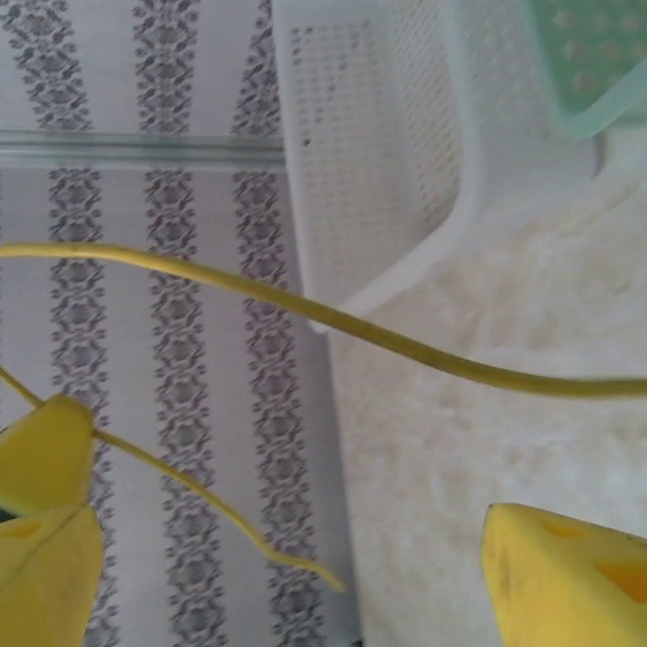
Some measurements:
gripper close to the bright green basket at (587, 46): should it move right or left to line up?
Right.
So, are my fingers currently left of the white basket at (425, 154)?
Yes.
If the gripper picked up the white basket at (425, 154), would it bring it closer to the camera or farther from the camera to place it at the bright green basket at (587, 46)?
Closer.
